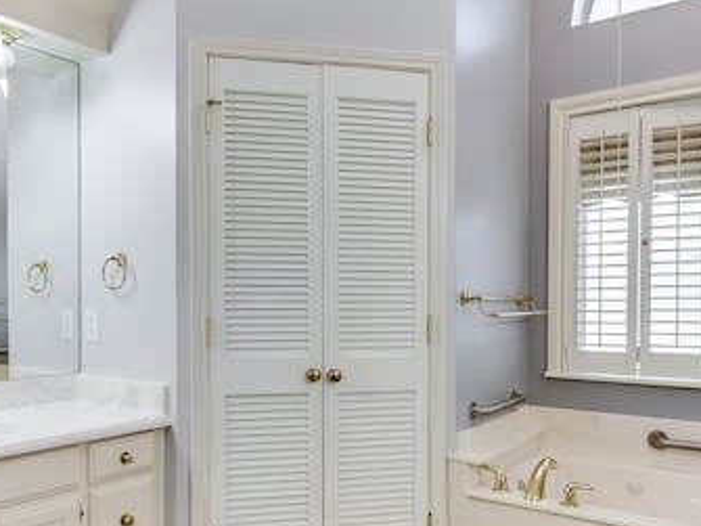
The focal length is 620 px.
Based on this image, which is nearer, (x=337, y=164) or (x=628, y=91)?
(x=337, y=164)

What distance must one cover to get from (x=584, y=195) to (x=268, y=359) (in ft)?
5.93

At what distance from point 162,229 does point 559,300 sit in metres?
1.94

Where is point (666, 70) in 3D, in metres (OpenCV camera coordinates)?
(1.43, -0.86, 2.92)

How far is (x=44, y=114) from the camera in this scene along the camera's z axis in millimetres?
2597

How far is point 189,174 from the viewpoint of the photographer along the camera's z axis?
222 centimetres

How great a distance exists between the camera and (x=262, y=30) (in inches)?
91.6

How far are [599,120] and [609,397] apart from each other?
1.33 metres

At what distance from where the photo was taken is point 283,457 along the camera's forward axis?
2237mm

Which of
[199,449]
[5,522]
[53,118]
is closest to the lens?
[5,522]

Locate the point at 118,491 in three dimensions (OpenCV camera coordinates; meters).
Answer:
(-0.79, 0.78, 2.04)

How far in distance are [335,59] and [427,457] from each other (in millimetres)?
1557

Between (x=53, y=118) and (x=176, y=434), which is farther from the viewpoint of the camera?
(x=53, y=118)

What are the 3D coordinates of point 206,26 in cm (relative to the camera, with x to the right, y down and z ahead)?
(-52, -84, 228)

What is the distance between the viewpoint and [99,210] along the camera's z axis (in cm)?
248

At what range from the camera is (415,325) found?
2403mm

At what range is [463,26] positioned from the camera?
260 cm

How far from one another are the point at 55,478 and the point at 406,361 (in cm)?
128

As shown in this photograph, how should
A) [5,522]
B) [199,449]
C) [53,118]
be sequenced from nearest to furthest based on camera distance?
[5,522]
[199,449]
[53,118]

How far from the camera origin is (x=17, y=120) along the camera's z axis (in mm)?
2549

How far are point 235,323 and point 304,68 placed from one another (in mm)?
976

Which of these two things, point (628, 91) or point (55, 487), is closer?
point (55, 487)

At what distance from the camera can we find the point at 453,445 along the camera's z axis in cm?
243
